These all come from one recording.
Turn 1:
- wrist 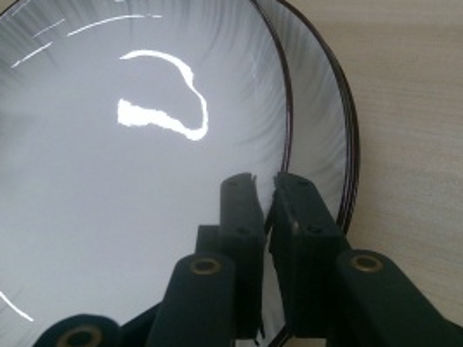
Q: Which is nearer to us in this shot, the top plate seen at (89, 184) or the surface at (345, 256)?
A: the surface at (345, 256)
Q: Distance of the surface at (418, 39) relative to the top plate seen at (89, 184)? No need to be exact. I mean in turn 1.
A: 16 centimetres
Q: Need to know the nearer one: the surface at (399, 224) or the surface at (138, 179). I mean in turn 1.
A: the surface at (399, 224)
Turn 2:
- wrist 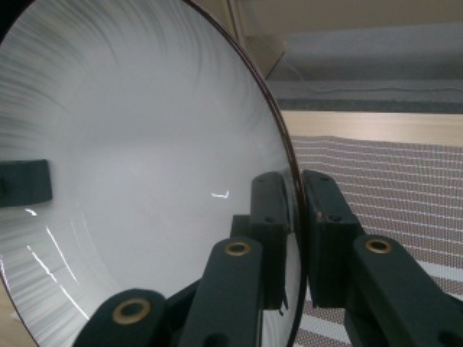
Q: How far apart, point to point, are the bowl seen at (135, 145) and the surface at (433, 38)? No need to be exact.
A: 223 centimetres
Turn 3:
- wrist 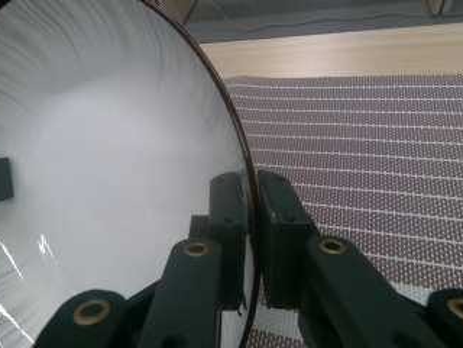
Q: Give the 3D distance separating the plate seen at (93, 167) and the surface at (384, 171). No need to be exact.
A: 17 centimetres
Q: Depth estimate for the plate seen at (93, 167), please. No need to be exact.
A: 17 centimetres
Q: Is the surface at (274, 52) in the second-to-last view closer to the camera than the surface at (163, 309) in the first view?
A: no
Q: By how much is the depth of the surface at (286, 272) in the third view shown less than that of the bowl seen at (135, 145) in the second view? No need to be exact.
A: 9 centimetres
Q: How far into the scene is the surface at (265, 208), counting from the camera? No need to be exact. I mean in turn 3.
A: 9 centimetres
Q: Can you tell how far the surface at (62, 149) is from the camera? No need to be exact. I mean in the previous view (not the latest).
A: 18 centimetres
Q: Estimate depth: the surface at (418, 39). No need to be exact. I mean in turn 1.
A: 16 centimetres
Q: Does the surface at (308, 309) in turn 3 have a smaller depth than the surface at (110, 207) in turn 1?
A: yes
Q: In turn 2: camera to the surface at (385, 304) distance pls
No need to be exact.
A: 5 centimetres
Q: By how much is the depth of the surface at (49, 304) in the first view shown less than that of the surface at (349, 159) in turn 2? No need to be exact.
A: 18 centimetres
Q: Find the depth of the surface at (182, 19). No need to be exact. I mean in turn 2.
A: 11 centimetres
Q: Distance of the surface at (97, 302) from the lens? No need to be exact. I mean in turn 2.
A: 18 centimetres
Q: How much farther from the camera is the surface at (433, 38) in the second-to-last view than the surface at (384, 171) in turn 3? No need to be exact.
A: 161 centimetres
